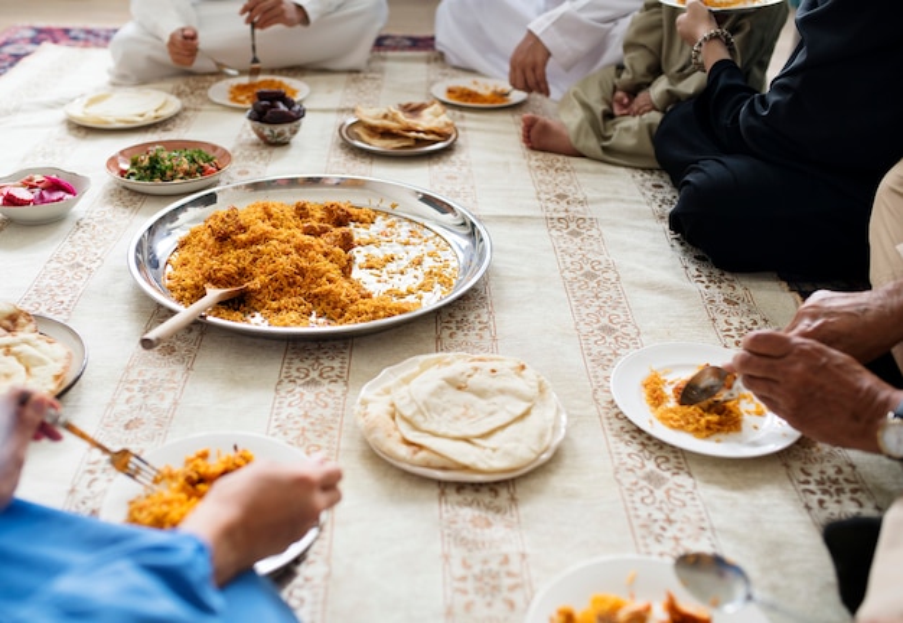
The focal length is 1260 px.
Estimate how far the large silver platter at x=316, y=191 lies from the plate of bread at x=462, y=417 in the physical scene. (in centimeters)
67.3
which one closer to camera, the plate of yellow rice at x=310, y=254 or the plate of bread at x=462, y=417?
plate of bread
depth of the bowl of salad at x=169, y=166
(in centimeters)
212.5
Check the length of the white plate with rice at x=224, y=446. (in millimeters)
244
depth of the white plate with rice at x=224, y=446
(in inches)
58.1
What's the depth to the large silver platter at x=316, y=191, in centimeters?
206.3
